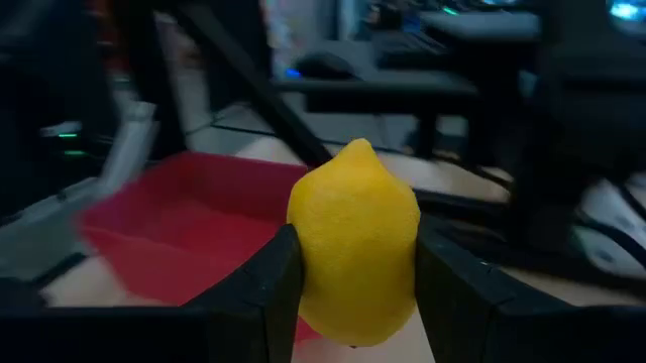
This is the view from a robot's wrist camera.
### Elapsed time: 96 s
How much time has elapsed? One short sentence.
The elapsed time is 96 s.

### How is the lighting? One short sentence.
The scene is dim and dark overall.

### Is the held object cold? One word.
Unknown

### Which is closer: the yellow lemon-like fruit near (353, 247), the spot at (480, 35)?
the yellow lemon-like fruit near (353, 247)

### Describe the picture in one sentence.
A gripper with dark fingers holds a rounded yellow object, with a red open container and dark equipment blurred behind it.

